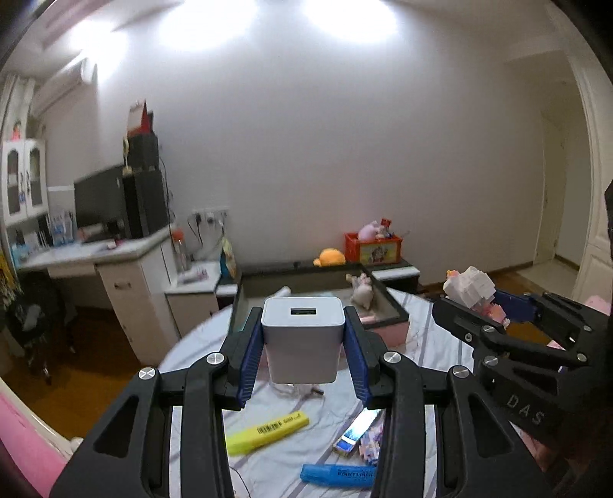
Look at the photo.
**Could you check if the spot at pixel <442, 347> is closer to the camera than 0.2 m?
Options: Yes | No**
No

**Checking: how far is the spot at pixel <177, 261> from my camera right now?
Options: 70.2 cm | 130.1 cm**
130.1 cm

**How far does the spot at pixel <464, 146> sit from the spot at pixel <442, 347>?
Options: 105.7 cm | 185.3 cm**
185.3 cm

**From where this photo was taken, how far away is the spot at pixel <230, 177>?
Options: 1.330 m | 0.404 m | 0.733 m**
1.330 m

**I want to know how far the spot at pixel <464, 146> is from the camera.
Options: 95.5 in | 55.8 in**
55.8 in

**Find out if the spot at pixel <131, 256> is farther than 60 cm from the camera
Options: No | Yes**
Yes

